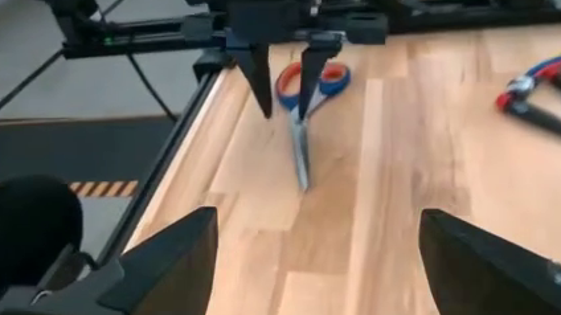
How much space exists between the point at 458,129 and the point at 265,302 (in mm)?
230

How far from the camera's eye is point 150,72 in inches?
84.68

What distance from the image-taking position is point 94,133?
5.981 ft

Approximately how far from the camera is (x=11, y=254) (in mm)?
645

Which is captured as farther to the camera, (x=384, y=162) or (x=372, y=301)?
(x=384, y=162)

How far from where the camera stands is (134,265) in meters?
0.072

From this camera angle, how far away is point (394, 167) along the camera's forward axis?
1.193 ft

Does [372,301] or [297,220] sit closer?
[372,301]

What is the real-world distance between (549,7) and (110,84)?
6.598 ft

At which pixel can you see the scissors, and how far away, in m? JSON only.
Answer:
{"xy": [301, 126], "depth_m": 0.421}

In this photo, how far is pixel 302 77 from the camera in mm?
377

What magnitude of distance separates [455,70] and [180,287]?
0.439 metres

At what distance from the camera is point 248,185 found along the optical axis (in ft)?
1.249

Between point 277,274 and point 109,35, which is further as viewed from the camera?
point 109,35

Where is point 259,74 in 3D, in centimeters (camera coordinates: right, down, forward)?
(-1.8, -7.5, 38.6)

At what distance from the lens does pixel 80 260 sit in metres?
0.319

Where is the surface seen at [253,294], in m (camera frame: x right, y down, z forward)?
(-0.019, 0.095, 0.301)

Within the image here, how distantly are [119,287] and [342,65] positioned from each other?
0.441 meters
